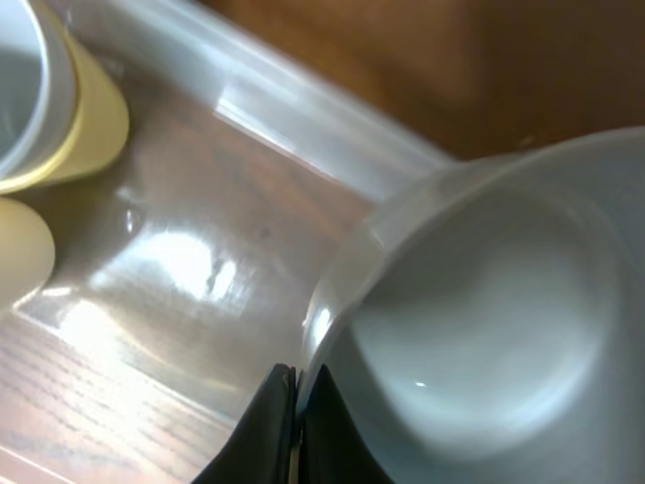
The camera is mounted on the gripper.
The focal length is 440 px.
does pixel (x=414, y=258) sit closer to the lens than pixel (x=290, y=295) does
yes

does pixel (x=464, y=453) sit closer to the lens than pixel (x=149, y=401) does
yes

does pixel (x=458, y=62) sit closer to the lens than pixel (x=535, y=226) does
no

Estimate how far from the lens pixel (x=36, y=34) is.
about 131 millimeters

